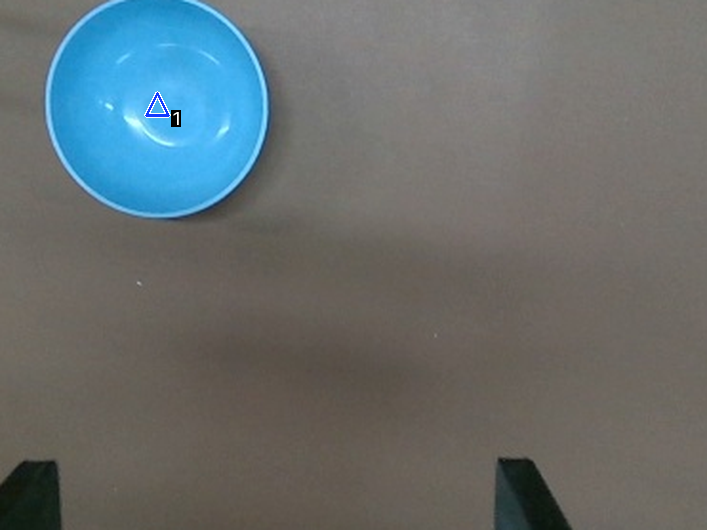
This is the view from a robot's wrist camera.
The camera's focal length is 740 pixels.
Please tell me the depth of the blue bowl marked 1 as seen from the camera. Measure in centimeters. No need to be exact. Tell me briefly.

48 centimeters.

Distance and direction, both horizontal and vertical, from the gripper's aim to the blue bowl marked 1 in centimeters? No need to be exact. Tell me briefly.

Shift 10 centimeters left and 9 centimeters up.

